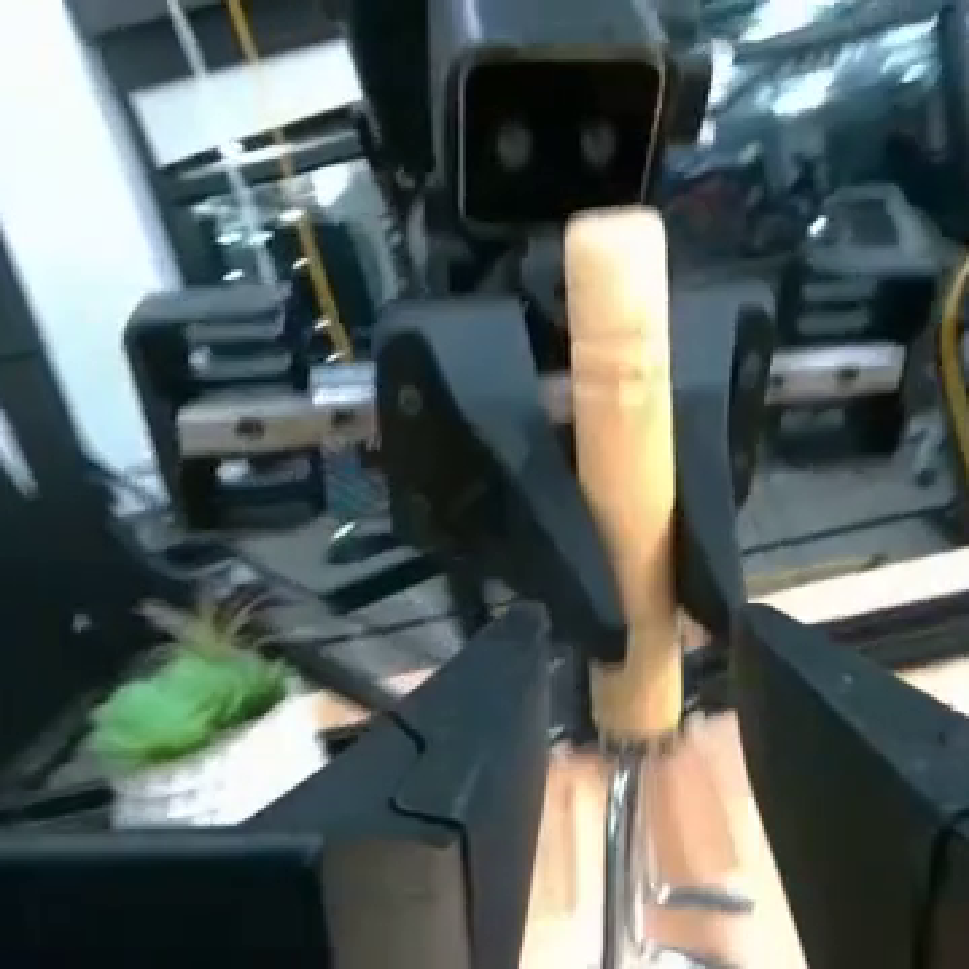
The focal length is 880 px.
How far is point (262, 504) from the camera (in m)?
0.210
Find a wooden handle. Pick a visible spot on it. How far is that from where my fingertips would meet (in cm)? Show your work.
Where the fingertips would meet: pixel (657, 634), depth ≈ 10.9 cm
Wooden handle: pixel (617, 246), depth ≈ 14.1 cm
Forward = object depth - fingertip depth = 14.1 - 10.9 = 3.2 cm
Right of the fingertips ≈ -0.3 cm
Down from the fingertips ≈ -5.7 cm
Straight-line distance = √(forward² + right² + down²) = √(3.2² + (-0.3)² + (-5.7)²) = 6.5 cm
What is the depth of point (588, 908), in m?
0.530
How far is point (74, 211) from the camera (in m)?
3.257
